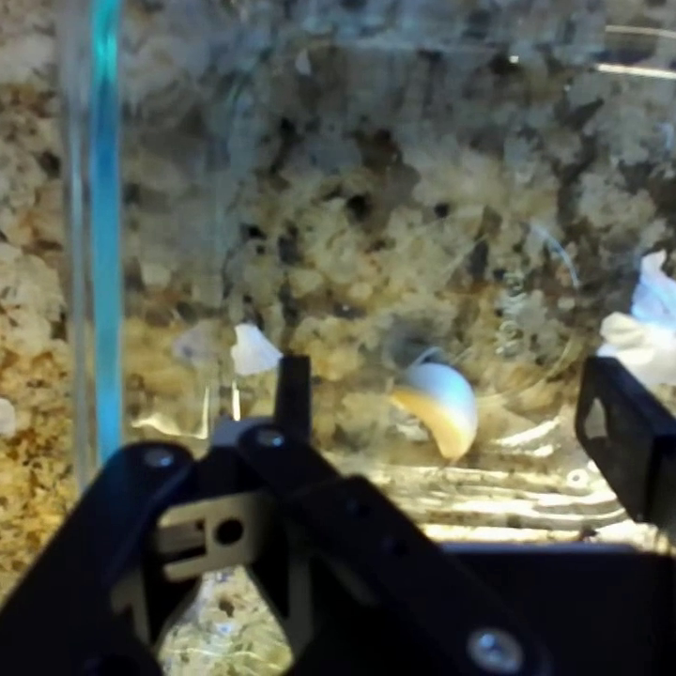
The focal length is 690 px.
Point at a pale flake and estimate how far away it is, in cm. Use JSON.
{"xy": [253, 350], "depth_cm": 17.7}
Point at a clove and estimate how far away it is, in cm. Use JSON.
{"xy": [448, 391], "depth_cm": 17.5}
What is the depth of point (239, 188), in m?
0.165
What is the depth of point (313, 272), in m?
0.172
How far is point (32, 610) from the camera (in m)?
0.082
